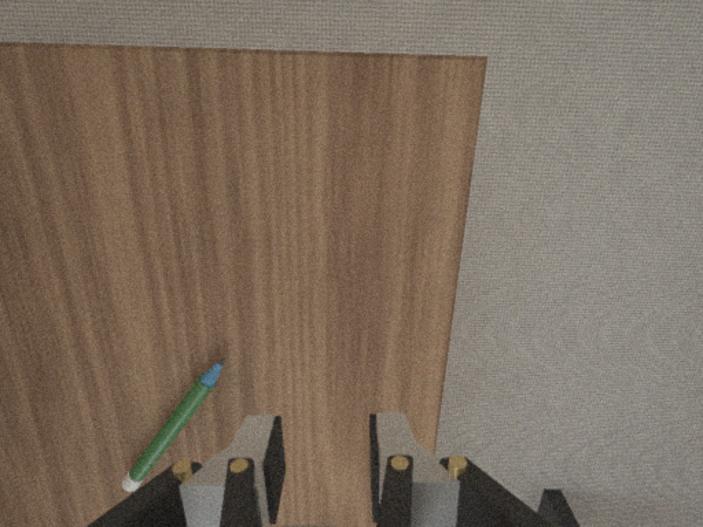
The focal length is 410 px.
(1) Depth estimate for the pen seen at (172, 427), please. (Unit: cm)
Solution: 23.8cm
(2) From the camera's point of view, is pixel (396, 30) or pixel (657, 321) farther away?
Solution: pixel (657, 321)
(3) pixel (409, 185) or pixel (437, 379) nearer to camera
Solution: pixel (409, 185)
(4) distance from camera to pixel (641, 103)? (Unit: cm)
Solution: 100.3cm
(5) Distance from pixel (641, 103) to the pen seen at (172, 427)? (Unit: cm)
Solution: 121.5cm
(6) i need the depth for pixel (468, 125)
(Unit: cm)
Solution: 18.6cm
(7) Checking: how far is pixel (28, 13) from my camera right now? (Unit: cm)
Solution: 94.7cm
